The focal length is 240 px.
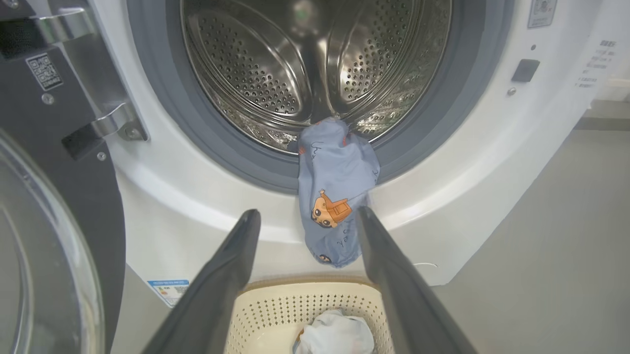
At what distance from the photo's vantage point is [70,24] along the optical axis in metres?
0.162

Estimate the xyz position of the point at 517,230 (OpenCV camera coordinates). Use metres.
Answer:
(0.571, 0.167, 0.660)

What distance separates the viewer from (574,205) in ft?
2.436

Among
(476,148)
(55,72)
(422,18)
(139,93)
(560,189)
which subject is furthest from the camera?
(560,189)

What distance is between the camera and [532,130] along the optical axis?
0.269 meters

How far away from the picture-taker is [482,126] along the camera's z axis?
0.920ft

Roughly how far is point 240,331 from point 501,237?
68.0 cm

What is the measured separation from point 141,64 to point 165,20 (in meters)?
0.045

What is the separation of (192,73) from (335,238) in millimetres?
251

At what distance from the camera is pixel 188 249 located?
0.340 m

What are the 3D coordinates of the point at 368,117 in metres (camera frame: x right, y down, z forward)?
(0.140, -0.137, 0.621)

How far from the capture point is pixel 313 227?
29.3cm

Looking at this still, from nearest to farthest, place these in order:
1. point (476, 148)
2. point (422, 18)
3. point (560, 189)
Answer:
point (476, 148) → point (422, 18) → point (560, 189)

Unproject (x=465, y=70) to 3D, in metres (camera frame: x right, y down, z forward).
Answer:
(0.155, -0.104, 0.243)

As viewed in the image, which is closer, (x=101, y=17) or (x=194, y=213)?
(x=101, y=17)

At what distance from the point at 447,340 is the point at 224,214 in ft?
1.018

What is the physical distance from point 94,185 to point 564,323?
2.704ft

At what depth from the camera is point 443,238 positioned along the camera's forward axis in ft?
1.291

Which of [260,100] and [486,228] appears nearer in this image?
[486,228]

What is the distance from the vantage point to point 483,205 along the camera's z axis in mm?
348

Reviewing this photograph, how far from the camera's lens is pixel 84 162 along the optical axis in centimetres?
18.0

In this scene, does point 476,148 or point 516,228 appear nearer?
point 476,148

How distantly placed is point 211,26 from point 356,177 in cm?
45.5
